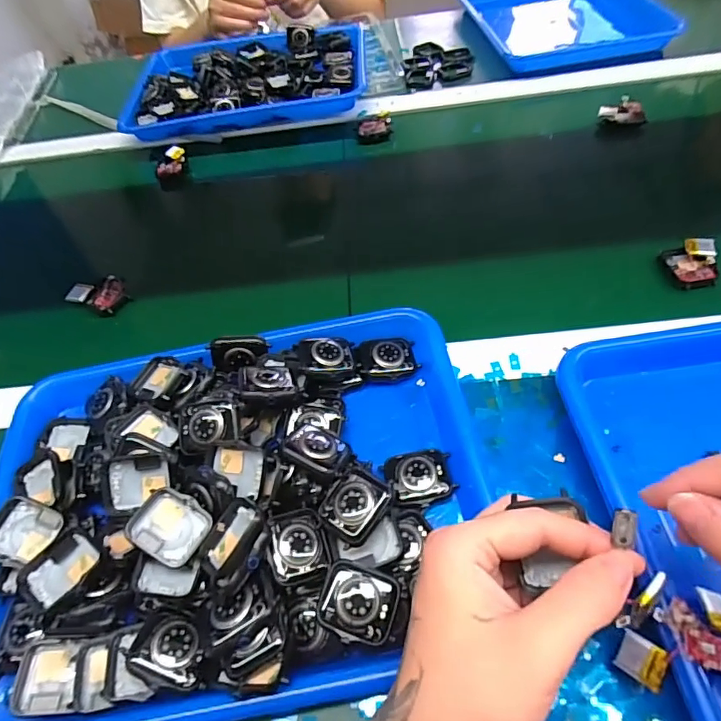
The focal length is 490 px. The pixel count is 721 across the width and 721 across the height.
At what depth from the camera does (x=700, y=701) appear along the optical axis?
23.1 cm

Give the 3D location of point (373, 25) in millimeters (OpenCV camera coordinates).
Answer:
(21, -548, 798)

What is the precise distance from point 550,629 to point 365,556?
0.443ft

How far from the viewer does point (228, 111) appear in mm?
619

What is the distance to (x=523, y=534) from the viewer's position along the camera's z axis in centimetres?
20.8

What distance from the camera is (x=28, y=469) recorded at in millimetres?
347

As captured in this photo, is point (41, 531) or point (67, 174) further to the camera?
point (67, 174)

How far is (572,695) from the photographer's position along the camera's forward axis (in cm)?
26.0

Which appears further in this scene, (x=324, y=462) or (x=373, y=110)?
(x=373, y=110)

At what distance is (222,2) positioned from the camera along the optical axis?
0.728m

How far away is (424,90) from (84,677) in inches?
28.03

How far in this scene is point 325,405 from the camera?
0.358 metres

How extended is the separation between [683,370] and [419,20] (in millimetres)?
751

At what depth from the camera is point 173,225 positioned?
2205mm

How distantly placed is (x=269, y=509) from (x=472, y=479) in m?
0.133

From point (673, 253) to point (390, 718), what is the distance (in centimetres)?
42.9

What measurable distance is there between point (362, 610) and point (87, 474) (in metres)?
0.215

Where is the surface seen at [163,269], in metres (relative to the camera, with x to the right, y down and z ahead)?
(-0.893, -0.412, 2.212)

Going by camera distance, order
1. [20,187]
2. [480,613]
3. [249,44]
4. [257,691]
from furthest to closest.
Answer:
[20,187]
[249,44]
[257,691]
[480,613]

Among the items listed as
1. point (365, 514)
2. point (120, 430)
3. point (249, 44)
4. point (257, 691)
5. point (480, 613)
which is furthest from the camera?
point (249, 44)

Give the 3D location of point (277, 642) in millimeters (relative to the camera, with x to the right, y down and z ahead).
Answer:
(-44, 150, 259)

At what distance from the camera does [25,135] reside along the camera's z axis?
0.688 m
